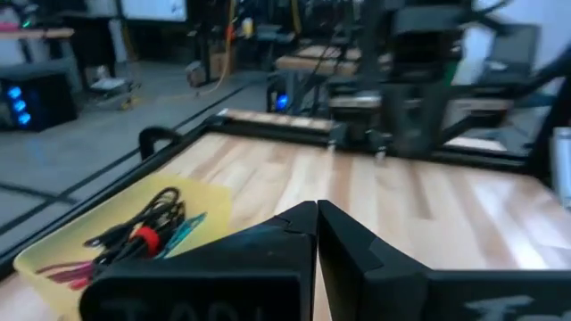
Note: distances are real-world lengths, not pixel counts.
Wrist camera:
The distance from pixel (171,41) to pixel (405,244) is five thousand four hundred twenty-one millimetres.
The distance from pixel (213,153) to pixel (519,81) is five hundred nineteen millimetres.
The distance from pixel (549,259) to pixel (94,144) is three thousand ninety-three millimetres.
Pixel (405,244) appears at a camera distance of three hundred ninety-six millimetres.
